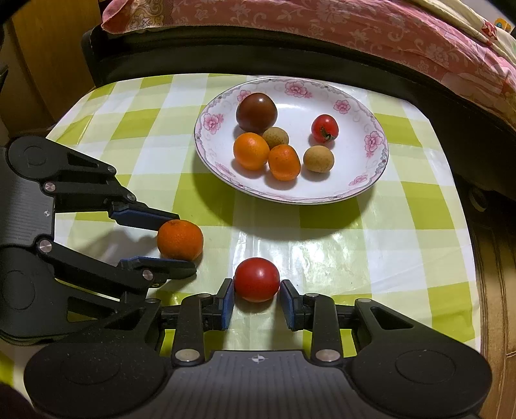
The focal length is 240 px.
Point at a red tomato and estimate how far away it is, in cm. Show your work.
Position in the image: (256, 279)
Opposite edges: (233, 280), (280, 280)
Size in the image = 280 - 233 = 47 px
Actual size ≈ 2.9 cm
Depth = focal length · actual size / size in the image = 240 · 2.9 / 47 = 14.8 cm
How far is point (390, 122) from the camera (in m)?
0.250
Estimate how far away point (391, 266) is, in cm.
17.2
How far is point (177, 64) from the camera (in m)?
0.286
